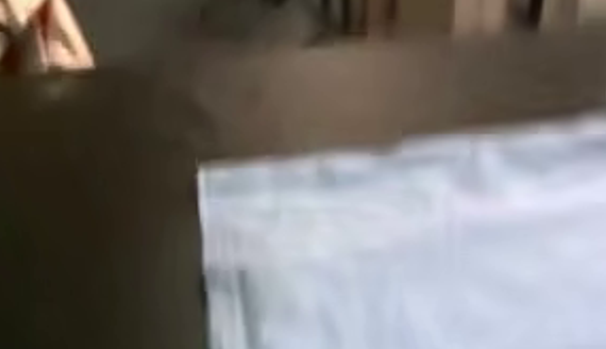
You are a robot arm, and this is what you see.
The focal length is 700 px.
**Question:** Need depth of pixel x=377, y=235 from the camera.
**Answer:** 42.5 cm.

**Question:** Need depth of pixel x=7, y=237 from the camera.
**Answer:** 43.5 cm.

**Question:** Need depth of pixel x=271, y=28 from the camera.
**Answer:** 319.6 cm.

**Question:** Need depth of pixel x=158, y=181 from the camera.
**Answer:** 48.8 cm.

